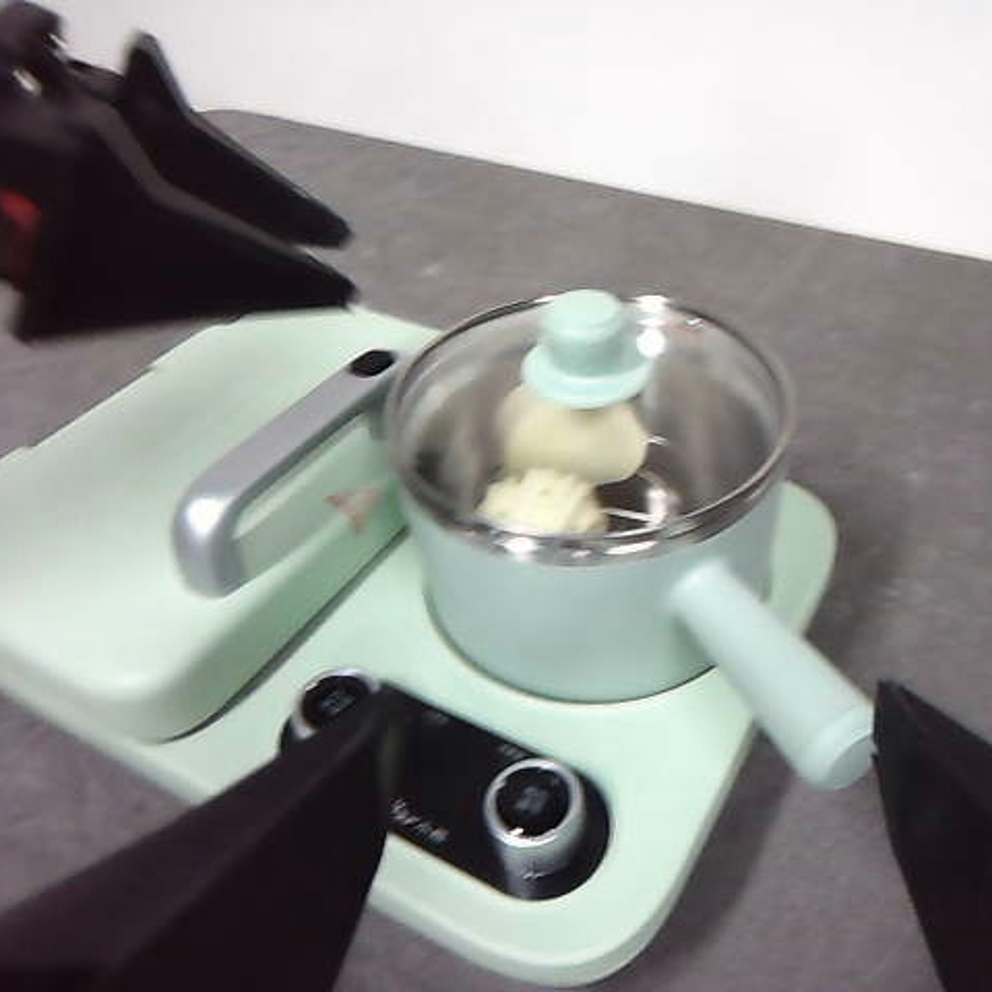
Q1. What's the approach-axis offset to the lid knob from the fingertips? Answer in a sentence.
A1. The lid knob is 223mm ahead.

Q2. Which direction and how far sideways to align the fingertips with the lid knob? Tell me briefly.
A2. Close to 19mm to the left.

